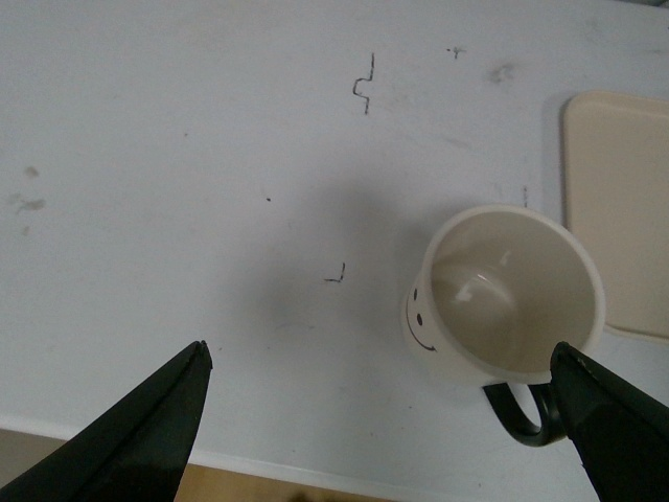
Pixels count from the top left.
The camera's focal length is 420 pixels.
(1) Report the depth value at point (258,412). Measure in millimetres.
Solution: Looks like 261 mm.
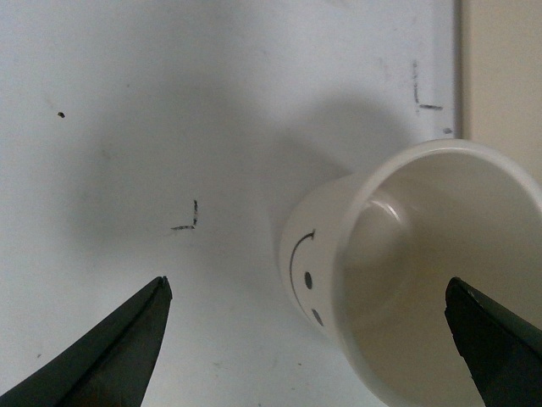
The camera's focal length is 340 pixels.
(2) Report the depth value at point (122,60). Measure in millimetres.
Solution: Looks like 170 mm.
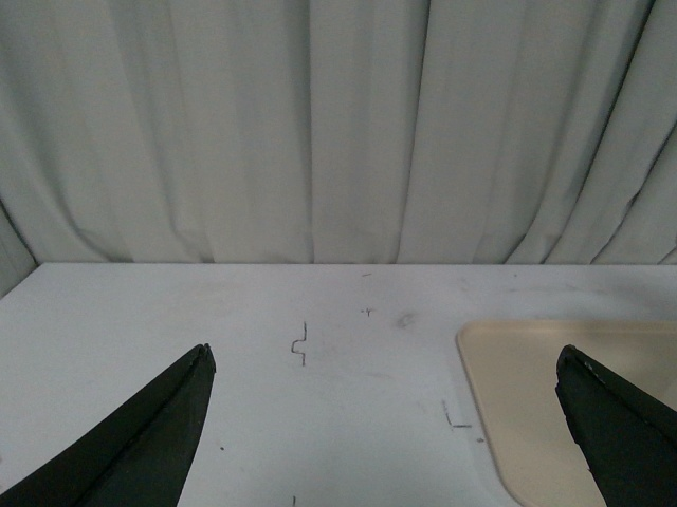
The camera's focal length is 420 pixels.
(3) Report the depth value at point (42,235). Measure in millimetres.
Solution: Looks like 576 mm.
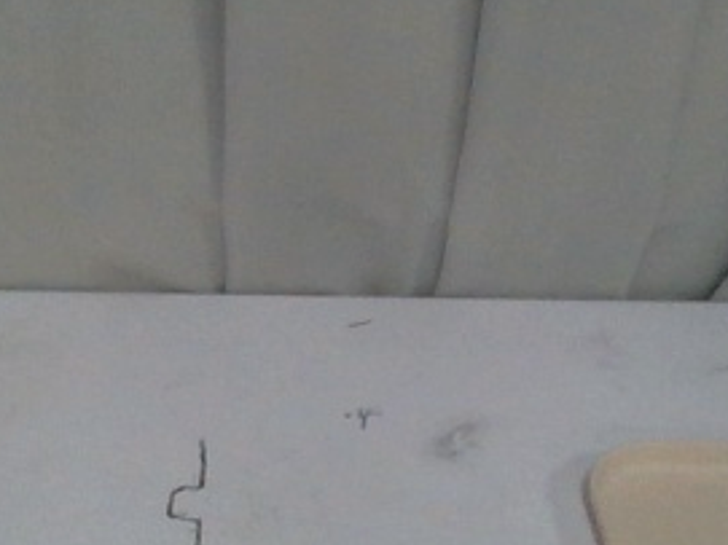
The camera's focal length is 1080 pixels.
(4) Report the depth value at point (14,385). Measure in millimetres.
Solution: Looks like 525 mm.
